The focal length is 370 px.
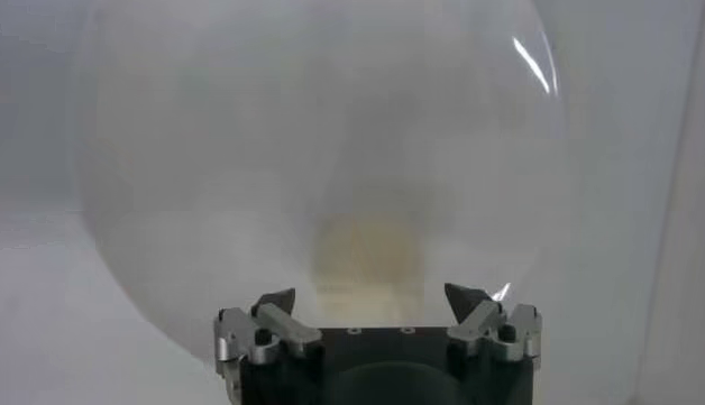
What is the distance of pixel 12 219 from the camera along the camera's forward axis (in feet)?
0.68

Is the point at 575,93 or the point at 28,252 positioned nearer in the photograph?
the point at 28,252

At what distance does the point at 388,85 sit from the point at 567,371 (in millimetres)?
313

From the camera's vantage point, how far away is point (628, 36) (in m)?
0.30

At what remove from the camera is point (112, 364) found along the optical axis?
0.23 meters

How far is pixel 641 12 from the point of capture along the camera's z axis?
0.985 feet

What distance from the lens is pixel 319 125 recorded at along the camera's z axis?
24.1 centimetres

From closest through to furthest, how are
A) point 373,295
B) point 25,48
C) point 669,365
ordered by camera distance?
point 25,48, point 373,295, point 669,365

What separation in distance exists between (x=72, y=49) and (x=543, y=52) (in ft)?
1.00

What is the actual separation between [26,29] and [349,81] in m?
0.18

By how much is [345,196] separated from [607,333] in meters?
0.30

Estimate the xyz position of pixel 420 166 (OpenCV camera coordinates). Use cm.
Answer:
(4.8, -2.5, 26.4)

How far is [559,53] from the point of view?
286 millimetres

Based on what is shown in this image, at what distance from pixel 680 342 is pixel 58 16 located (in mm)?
523

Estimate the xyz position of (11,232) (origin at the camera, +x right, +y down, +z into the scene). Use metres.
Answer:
(-0.191, 0.017, 0.206)

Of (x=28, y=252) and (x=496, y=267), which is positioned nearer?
(x=28, y=252)

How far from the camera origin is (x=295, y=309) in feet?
0.83

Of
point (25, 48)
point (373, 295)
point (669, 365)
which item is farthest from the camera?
point (669, 365)

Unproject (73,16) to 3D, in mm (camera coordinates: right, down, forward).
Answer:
(-151, -101, 201)

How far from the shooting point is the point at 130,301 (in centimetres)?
22.7

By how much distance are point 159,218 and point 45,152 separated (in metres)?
0.07

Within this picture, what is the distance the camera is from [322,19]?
0.23m

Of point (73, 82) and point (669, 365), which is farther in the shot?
point (669, 365)
